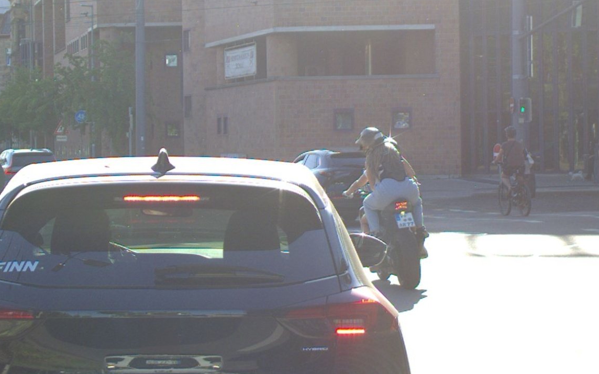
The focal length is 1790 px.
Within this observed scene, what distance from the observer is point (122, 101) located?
3098 inches

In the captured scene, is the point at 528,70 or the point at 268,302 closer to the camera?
the point at 268,302

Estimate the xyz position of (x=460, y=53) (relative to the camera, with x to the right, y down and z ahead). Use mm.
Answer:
(6703, -5532, 74817)

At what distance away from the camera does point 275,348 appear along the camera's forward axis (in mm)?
5464

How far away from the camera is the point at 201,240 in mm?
5904

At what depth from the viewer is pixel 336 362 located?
559 centimetres

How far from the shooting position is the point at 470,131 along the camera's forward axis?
74.9 meters

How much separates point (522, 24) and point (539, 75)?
7.89 m

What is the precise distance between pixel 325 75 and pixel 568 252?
49.8 m

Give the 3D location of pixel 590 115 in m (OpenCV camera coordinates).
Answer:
(11.87, -2.89, 73.39)

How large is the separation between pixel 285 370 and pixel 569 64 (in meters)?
69.0

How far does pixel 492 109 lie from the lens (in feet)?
247

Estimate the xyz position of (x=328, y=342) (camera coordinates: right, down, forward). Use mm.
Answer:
(88, 474, 5501)

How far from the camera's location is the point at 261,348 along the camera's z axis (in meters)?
5.45

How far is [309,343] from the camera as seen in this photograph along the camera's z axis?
5671 mm

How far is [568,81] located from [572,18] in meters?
11.3

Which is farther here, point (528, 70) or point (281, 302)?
point (528, 70)

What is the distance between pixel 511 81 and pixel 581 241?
4723 cm

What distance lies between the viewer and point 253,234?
5958 mm

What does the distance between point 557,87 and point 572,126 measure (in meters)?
1.73

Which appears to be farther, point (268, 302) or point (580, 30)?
point (580, 30)
